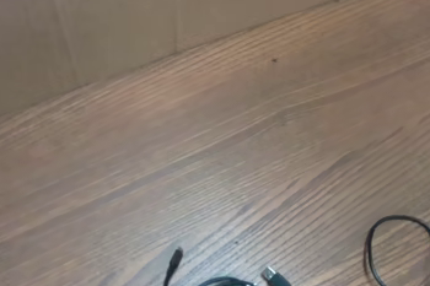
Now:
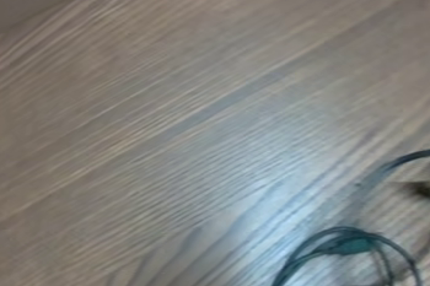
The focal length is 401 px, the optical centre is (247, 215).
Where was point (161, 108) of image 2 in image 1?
[92, 184]
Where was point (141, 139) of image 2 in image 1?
[75, 206]
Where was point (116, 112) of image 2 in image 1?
[56, 185]
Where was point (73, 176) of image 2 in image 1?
[16, 231]
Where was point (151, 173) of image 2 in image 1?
[80, 231]
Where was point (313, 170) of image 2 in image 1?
[204, 231]
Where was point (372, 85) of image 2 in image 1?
[248, 174]
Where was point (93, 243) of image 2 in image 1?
[27, 283]
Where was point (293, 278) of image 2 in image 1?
out of view
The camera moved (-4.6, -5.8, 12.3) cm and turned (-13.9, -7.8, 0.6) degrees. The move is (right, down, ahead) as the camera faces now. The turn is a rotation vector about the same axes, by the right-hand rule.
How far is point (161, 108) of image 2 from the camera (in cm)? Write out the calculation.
Match in image 1: (92, 184)
Lens distortion: small
With the camera's turn undone = (92, 184) rotated by (13.9, 7.8, -0.6) degrees = (146, 87)
Disparity in y = 87 - 108 = -21 px
Pixels from centre = 87 - 215 = -128 px
Depth = (focal length × move down - pixels from centre × move ahead) / disparity = (401 × (-5.8) - (-128) × 12.3) / (-21) = (-2325.8 - (-1574.4)) / (-21) = -751.4 / (-21) = 35.8 cm
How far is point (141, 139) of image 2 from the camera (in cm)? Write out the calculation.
Match in image 1: (75, 206)
Lens distortion: small
With the camera's turn undone = (75, 206) rotated by (13.9, 7.8, -0.6) degrees = (131, 110)
Disparity in y = 110 - 139 = -29 px
Pixels from centre = 110 - 215 = -105 px
Depth = (focal length × move down - pixels from centre × move ahead) / disparity = (401 × (-5.8) - (-105) × 12.3) / (-29) = (-2325.8 - (-1291.5)) / (-29) = -1034.3 / (-29) = 35.7 cm
